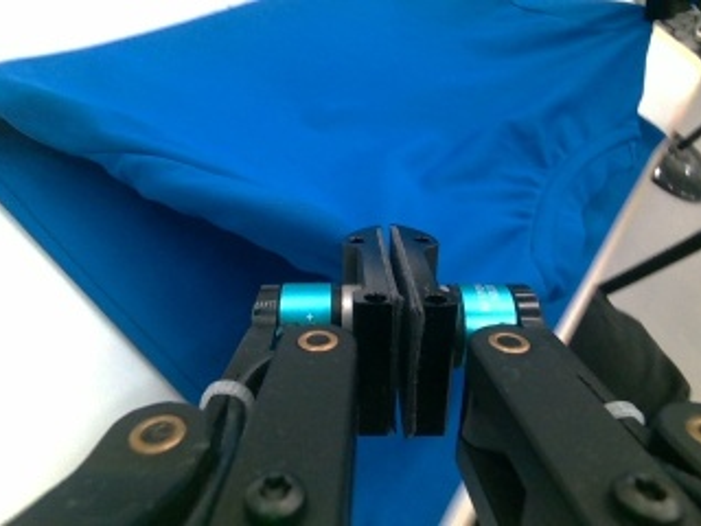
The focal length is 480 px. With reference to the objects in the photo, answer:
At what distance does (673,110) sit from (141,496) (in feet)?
1.50

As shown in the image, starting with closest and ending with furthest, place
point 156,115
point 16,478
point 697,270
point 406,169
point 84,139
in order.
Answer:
point 16,478 → point 84,139 → point 156,115 → point 406,169 → point 697,270

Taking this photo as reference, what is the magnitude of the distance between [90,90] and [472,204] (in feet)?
0.54

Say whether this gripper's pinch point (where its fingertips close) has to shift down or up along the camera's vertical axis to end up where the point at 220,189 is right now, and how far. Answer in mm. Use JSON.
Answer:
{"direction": "up", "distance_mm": 27}

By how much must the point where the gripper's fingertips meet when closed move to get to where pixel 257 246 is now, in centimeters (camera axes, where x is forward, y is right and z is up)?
(6.8, -4.4, 0.8)

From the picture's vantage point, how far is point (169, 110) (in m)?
0.19

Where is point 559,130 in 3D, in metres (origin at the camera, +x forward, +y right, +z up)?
(0.282, 0.124, 0.078)

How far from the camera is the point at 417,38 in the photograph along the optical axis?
286 mm

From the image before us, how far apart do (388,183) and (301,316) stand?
0.437 feet

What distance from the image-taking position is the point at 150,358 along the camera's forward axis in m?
0.15

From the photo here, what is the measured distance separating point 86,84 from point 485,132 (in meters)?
0.19

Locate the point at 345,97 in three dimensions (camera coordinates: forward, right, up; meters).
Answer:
(0.234, -0.003, 0.081)

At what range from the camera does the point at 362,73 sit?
0.25 m

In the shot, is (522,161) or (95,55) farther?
(522,161)

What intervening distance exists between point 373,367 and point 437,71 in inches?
9.07

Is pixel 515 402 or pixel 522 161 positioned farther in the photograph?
pixel 522 161

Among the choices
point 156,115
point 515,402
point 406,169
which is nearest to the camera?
point 515,402

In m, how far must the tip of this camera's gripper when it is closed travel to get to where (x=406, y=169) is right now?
0.12

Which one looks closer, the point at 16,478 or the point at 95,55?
the point at 16,478

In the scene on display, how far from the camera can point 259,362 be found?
0.251 ft

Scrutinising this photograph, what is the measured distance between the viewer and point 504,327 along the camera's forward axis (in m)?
0.08

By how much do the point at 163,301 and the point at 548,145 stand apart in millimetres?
224

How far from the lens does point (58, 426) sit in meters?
0.13

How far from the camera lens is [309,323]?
0.09 m

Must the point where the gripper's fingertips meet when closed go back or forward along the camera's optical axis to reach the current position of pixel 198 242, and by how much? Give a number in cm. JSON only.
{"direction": "forward", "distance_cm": 6.2}

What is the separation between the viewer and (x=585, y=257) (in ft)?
0.81

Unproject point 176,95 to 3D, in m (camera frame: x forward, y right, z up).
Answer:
(0.197, -0.073, 0.070)
